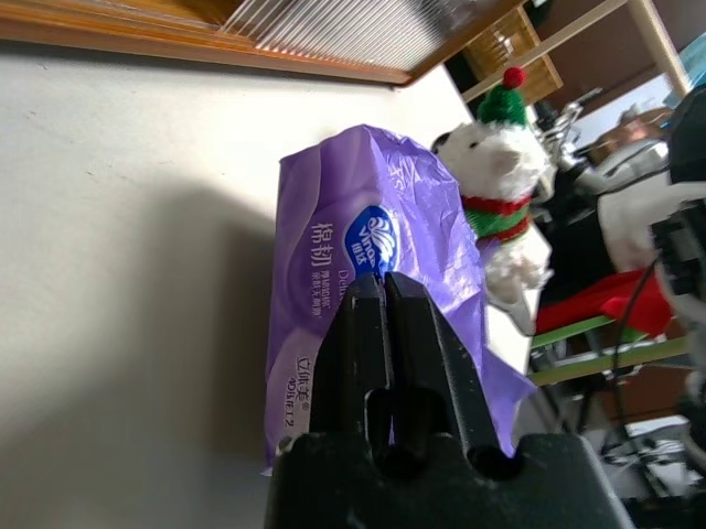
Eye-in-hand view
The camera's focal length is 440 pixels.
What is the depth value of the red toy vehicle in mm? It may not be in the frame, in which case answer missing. missing
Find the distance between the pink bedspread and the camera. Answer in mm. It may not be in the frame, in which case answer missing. missing
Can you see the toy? yep
